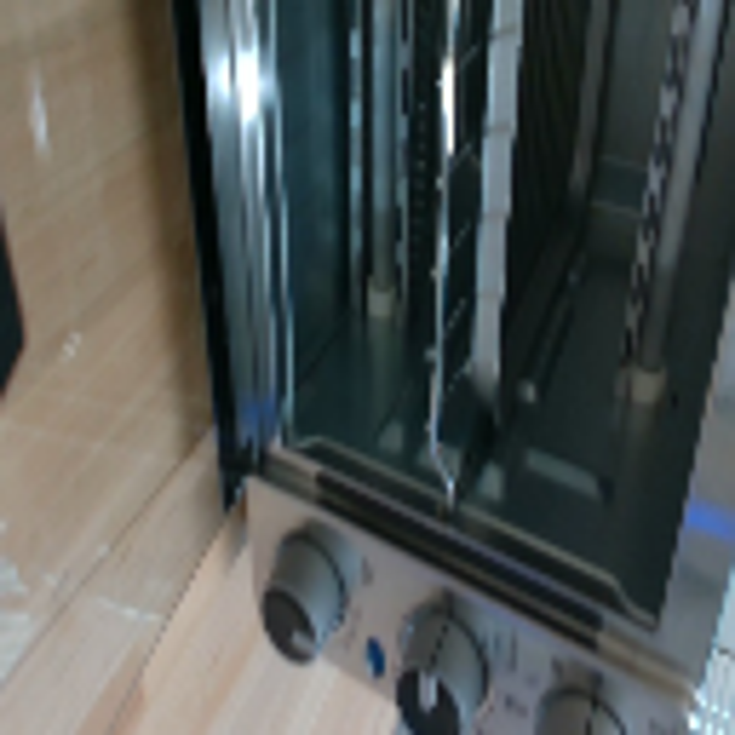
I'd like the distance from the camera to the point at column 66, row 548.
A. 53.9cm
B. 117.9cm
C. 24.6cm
C.
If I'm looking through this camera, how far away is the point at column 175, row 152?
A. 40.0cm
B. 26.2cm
B.
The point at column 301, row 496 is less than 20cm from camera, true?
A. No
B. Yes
A.
